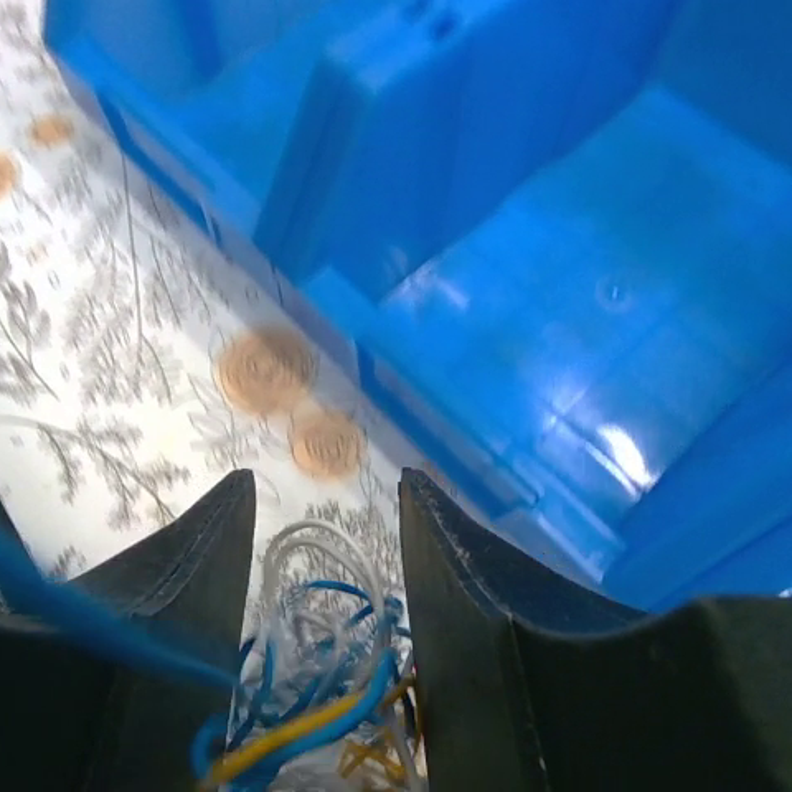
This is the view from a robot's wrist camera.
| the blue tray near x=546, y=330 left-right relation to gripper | right |
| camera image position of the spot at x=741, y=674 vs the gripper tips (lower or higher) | lower |
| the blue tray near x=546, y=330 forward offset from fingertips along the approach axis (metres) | 0.111 |
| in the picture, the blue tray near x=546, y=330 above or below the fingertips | above |
